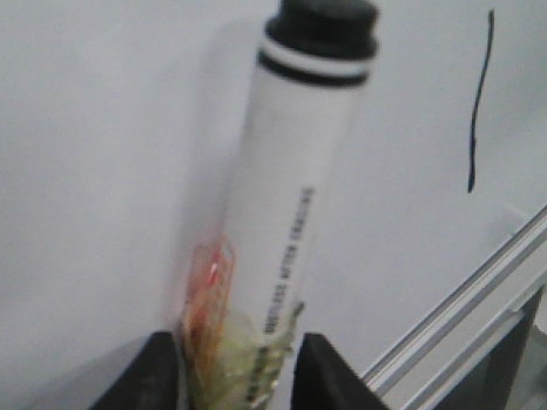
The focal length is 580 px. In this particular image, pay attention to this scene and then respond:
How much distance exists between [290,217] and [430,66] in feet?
0.183

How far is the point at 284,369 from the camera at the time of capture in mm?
149

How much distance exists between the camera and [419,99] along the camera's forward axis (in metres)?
0.130

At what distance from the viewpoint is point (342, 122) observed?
8.5cm

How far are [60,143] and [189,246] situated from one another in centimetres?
3.4

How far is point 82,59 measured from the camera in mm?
69

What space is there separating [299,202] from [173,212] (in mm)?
21

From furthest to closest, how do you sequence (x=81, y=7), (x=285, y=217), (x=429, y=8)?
1. (x=429, y=8)
2. (x=285, y=217)
3. (x=81, y=7)

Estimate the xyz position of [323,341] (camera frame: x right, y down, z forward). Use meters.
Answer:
(0.009, 0.026, 0.110)

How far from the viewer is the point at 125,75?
0.241 feet

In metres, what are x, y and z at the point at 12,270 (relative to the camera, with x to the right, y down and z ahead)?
(-0.036, 0.009, 0.077)

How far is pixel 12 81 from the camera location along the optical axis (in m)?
0.064

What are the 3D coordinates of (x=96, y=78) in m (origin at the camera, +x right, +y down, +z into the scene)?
(-0.022, -0.016, 0.071)

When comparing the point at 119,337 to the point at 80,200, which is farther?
the point at 119,337

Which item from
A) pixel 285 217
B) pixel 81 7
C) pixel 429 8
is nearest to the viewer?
pixel 81 7

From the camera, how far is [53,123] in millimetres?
70

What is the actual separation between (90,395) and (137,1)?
0.069 metres

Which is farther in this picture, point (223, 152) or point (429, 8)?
point (429, 8)

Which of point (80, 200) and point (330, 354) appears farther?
point (330, 354)

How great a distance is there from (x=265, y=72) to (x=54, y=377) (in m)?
0.060

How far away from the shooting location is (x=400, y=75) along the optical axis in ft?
0.387

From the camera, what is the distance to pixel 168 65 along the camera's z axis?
0.254ft
